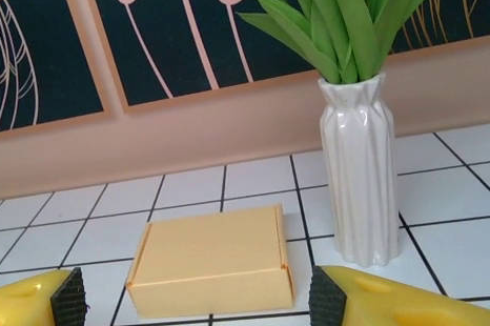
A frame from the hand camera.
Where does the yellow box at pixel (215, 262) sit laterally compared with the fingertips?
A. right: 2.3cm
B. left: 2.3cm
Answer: A
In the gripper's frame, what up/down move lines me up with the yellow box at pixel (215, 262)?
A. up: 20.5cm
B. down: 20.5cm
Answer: B
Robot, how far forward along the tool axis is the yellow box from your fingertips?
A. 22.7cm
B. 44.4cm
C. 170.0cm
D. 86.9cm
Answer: A
